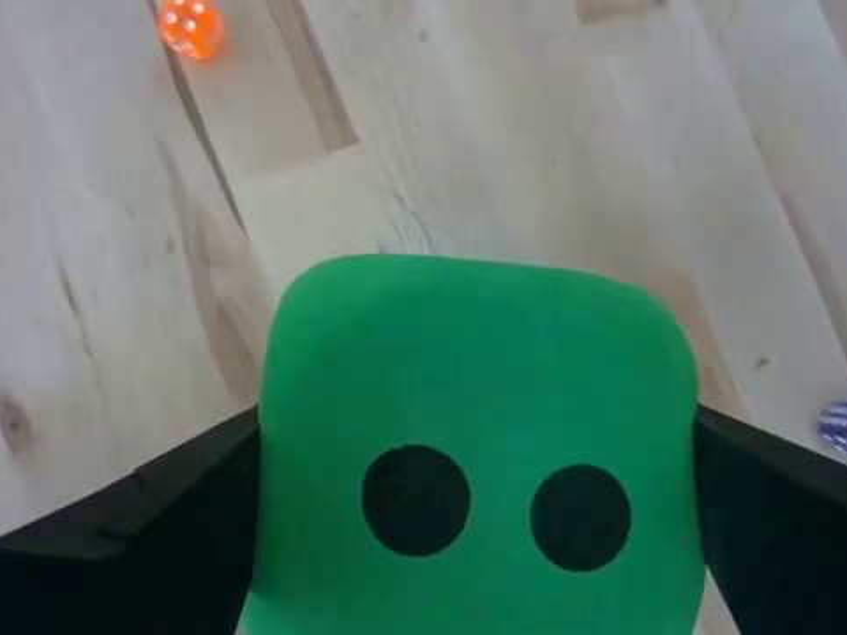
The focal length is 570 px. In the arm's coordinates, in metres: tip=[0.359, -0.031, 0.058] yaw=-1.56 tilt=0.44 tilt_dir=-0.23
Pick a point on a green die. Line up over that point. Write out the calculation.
Green die: at (473, 440)
Where the gripper would land: (479, 422)
Error right in the picture ≈ -0.005 m
Error up in the picture ≈ -0.001 m
Picture right, in the arm's axes = (cos(yaw), sin(yaw)) = (cos(-1.56), sin(-1.56)) = (0.011, -1.000)
Picture up, in the arm's axes = (-sin(yaw), cos(yaw)) = (1.000, 0.011)
Move = error right × picture right + error up × picture up = -0.005 × (0.011, -1.000) + (-0.001) × (1.000, 0.011) = (-0.001, 0.005) m
New position = tip + move = (0.359, -0.031) + (-0.001, 0.005) = (0.358, -0.026) m
Distance to move = √((-0.001)² + 0.005²) = 0.005 m
Lined up before the move (within 0.02 m)? 0.005 < 0.02, so yes
